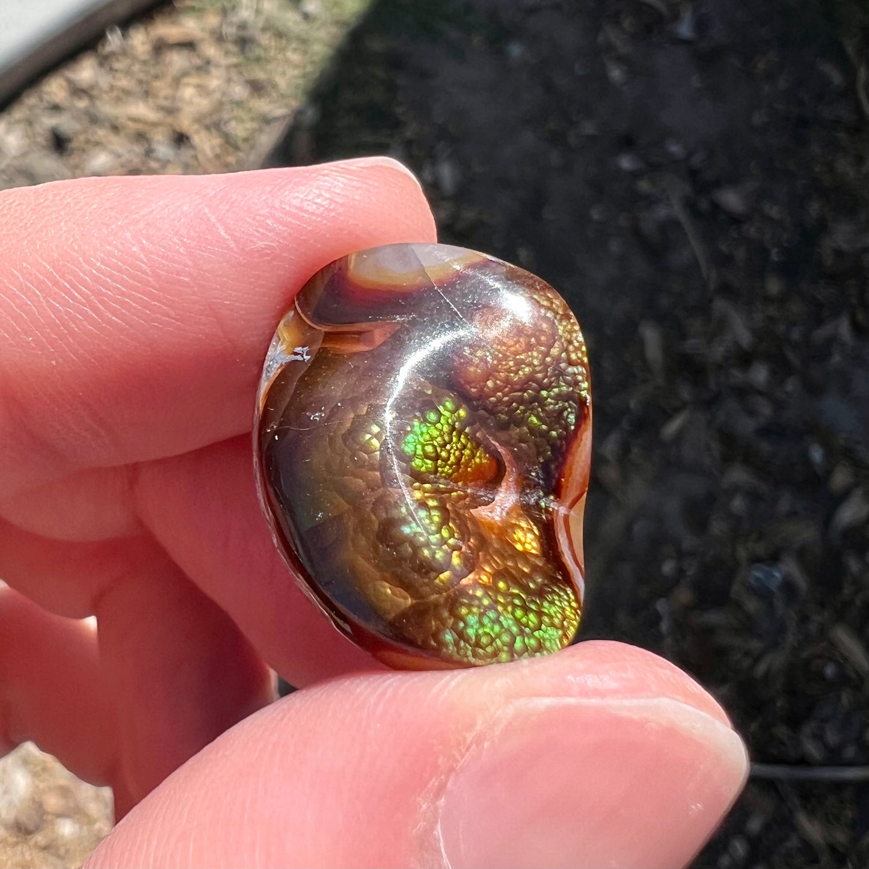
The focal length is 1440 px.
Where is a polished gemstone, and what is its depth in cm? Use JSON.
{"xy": [432, 453], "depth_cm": 8.0}
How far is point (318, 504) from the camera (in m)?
0.079
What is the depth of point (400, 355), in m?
0.081
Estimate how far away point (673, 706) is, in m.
0.077
